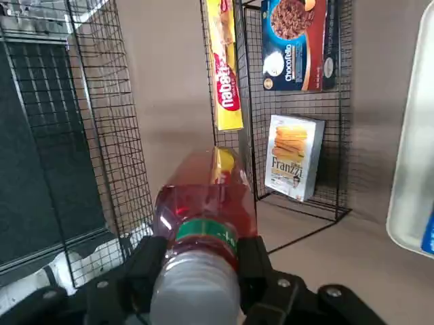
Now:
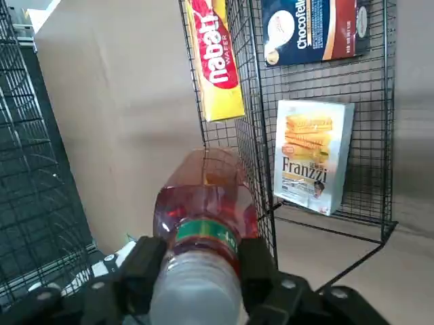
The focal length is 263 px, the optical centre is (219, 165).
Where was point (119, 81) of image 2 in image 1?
[144, 84]
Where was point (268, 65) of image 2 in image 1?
[264, 89]
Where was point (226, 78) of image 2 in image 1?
[232, 104]
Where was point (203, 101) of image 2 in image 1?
[216, 116]
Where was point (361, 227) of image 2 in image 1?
[327, 213]
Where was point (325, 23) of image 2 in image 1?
[304, 66]
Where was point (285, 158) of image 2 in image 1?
[274, 157]
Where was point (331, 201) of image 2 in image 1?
[304, 191]
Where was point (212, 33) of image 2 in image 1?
[225, 77]
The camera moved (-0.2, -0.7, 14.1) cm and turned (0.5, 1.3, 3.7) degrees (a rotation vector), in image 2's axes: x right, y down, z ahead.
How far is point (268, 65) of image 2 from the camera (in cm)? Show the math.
Match in image 1: (264, 89)
Lens distortion: small
Corrected for the turn = (264, 89) rotated by (-0.5, -1.3, -3.7) degrees = (253, 89)
Disparity in y = 89 - 65 = 24 px
Pixels from centre = 89 - 165 = -76 px
Depth = (focal length * move down - pixels from centre * move ahead) / disparity = (263 * (-0.7) - (-76) * 14.1) / 24 = (-184.1 - (-1071.6)) / 24 = 887.5 / 24 = 37.0 cm
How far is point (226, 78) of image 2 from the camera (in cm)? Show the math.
Match in image 1: (232, 104)
Lens distortion: small
Corrected for the turn = (232, 104) rotated by (-0.5, -1.3, -3.7) degrees = (222, 106)
Disparity in y = 106 - 78 = 28 px
Pixels from centre = 106 - 165 = -59 px
Depth = (focal length * move down - pixels from centre * move ahead) / disparity = (263 * (-0.7) - (-59) * 14.1) / 28 = (-184.1 - (-831.9)) / 28 = 647.8 / 28 = 23.1 cm
